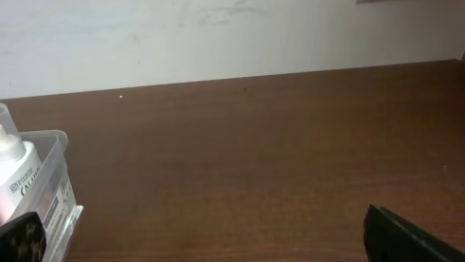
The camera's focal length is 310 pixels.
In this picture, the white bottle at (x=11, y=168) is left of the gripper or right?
Left.
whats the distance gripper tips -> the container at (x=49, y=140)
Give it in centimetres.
Around 23.5 centimetres.
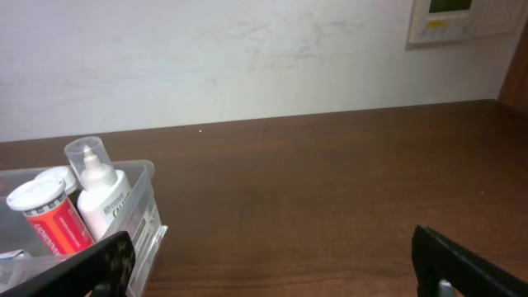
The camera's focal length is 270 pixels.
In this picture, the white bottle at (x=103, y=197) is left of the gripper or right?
Left.
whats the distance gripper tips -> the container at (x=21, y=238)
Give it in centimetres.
Around 40.3 centimetres.
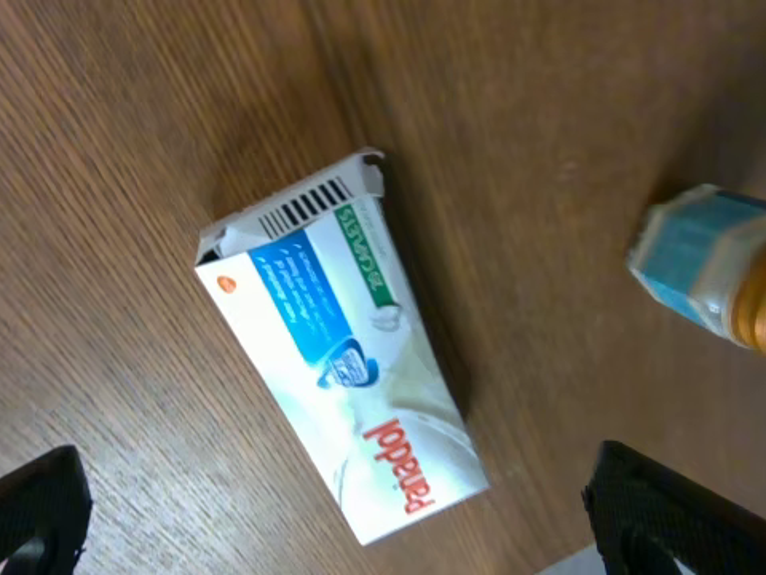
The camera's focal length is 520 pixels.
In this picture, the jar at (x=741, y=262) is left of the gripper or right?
Right.
